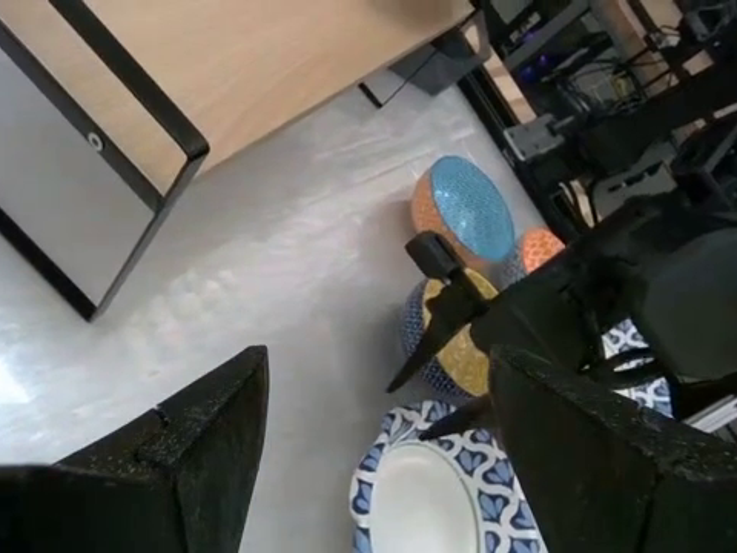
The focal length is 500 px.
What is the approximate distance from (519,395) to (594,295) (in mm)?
220

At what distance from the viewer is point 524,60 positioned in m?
2.67

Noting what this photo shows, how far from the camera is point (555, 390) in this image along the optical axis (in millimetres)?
82

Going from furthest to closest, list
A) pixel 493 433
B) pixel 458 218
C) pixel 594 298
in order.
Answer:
pixel 458 218 → pixel 493 433 → pixel 594 298

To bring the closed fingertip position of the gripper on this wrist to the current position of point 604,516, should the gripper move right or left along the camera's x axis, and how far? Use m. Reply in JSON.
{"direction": "right", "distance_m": 0.030}

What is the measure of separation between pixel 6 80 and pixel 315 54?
21.0cm

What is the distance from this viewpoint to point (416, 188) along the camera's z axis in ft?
1.71

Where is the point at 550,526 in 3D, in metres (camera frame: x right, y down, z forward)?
(0.030, 0.041, 0.084)

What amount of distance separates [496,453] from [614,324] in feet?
0.63

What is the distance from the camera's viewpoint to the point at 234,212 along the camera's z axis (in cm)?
39.5

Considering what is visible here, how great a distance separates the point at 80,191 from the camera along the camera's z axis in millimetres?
315

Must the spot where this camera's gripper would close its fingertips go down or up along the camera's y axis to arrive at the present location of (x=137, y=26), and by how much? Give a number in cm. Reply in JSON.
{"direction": "up", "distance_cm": 13.3}

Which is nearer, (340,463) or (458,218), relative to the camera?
(340,463)

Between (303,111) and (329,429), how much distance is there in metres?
0.23

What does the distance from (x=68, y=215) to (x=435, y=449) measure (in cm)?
32.8

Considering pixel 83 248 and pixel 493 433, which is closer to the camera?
pixel 83 248

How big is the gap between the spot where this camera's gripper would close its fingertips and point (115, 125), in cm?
15.3

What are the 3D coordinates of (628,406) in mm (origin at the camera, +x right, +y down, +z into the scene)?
(38, 19, 76)

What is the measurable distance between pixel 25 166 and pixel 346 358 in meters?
0.27

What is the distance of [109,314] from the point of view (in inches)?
11.87

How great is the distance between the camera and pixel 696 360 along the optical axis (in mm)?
220

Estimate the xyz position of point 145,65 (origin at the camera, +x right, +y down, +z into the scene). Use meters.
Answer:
(-0.098, -0.093, 0.212)

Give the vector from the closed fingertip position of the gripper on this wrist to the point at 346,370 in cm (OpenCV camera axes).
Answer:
(-2.1, 5.6, 29.2)

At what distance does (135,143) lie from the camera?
19.1cm

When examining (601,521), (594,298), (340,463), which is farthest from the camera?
(340,463)

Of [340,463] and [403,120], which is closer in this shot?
[340,463]

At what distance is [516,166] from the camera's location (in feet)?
2.49
